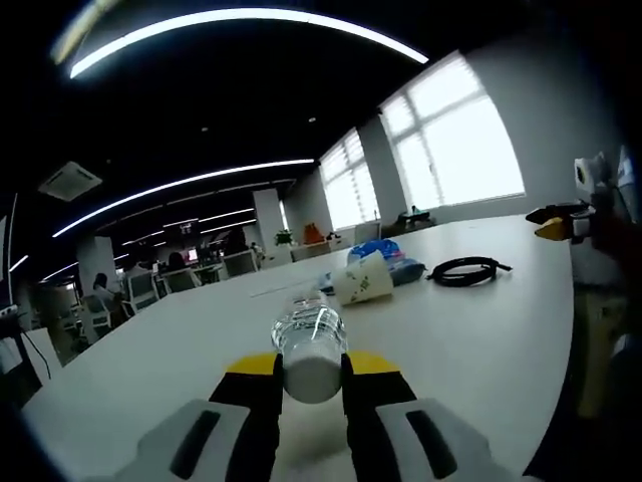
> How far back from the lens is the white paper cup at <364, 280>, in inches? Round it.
13 in
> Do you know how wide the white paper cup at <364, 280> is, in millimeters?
62 mm
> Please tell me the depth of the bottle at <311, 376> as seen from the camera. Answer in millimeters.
94 mm
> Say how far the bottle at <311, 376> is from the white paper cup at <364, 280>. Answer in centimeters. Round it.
24 cm
